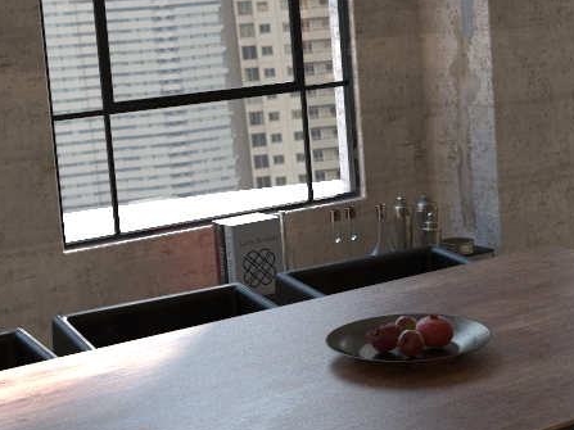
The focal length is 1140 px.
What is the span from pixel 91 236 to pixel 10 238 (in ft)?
1.45

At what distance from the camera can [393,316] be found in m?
3.25

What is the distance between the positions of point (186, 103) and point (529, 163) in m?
1.89

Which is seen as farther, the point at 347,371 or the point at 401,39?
the point at 401,39

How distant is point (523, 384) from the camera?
2.76 meters

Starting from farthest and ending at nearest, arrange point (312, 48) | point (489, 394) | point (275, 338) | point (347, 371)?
point (312, 48) > point (275, 338) > point (347, 371) > point (489, 394)

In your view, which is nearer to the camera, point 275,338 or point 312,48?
point 275,338

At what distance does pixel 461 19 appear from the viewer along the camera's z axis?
6.11m

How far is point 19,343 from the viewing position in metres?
3.60

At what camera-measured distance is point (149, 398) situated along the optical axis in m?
2.84

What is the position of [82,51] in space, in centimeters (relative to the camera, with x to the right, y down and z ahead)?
(-99, -79, 543)

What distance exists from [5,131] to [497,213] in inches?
103

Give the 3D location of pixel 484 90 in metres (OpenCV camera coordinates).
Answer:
(1.05, -0.66, 6.05)

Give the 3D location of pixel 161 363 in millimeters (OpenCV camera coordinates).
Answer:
(-343, 404, 3113)

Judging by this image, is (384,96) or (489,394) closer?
(489,394)

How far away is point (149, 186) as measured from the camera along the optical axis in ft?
18.7

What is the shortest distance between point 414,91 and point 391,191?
0.58 meters

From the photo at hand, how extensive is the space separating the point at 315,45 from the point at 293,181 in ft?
2.45

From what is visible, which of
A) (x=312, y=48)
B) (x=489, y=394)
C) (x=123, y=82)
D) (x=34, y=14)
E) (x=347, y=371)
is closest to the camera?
(x=489, y=394)

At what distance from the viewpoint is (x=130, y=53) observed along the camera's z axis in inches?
219

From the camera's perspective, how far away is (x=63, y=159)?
544 cm

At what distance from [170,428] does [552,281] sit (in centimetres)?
156

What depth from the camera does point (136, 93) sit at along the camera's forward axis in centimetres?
561
